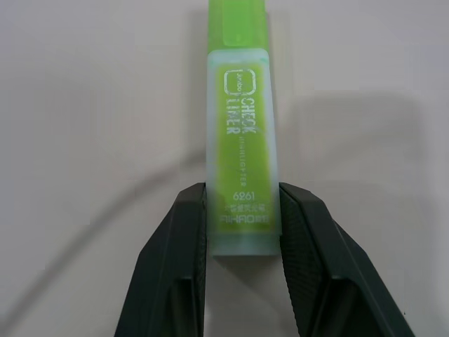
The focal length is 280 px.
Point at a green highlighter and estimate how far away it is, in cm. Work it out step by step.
Location: (242, 140)
Edge pixels: (206, 128), (274, 127)
Span in pixels = √((274 − 206)² + (128 − 127)²) = 68 px
True span ≈ 2.4 cm
Depth = focal length × true span ÷ span in pixels = 280 × 2.4 ÷ 68 = 9.9 cm
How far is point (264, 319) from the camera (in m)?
0.086
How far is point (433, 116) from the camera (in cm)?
10.7
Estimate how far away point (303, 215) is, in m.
0.073
